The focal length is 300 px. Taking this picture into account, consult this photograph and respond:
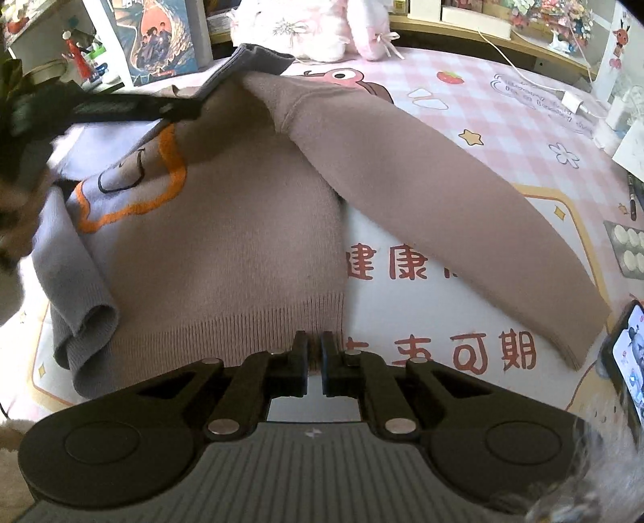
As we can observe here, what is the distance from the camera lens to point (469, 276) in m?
0.168

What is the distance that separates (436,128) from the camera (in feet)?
0.819

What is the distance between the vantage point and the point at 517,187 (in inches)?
8.11

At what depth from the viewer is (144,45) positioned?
1.135 ft

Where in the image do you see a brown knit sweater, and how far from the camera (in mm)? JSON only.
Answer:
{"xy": [241, 225], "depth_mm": 190}

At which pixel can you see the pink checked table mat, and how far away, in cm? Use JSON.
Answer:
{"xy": [503, 120], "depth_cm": 25.3}

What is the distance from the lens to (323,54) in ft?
1.055

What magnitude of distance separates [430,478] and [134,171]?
283 mm

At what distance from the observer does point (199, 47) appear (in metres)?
0.357

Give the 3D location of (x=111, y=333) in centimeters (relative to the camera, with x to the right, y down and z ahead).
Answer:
(-12.8, 4.2, 15.8)

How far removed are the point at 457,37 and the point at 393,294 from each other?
18.13 inches

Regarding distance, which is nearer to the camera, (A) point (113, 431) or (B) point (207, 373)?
(A) point (113, 431)

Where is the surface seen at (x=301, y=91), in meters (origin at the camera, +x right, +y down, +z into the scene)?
(-0.007, -0.133, 0.198)

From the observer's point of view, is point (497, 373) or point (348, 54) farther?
point (348, 54)

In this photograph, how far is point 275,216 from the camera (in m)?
0.199

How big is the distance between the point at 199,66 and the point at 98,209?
0.304 metres

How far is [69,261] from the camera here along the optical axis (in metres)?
0.159

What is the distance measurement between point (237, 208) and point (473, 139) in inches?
8.89

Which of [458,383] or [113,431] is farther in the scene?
[458,383]

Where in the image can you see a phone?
[628, 362]
